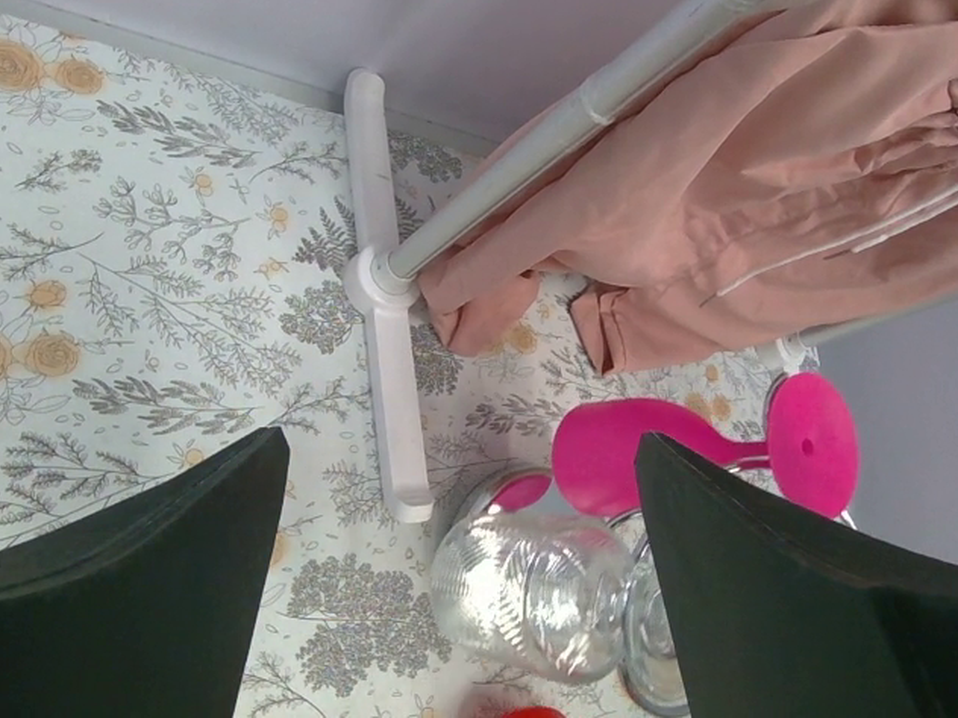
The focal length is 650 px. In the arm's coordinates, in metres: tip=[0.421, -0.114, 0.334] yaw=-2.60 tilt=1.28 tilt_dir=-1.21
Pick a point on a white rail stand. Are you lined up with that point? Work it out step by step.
White rail stand: pixel (382, 294)
Spot straight below the gripper: (206, 545)
Gap right in the picture ≈ 0.097 m
Gap up in the picture ≈ 0.186 m
Picture right, in the arm's axes = (cos(yaw), sin(yaw)) = (cos(-2.60), sin(-2.60)) = (-0.857, -0.516)
Picture up, in the arm's axes = (-sin(yaw), cos(yaw)) = (0.516, -0.857)
Move = gap right × picture right + gap up × picture up = 0.097 × (-0.857, -0.516) + 0.186 × (0.516, -0.857) = (0.013, -0.209) m
New position = tip + move = (0.421, -0.114) + (0.013, -0.209) = (0.434, -0.323) m
Distance to move = √(0.013² + (-0.209)²) = 0.209 m
Lined up (within 0.02 m)? 0.209 ≥ 0.02, so no
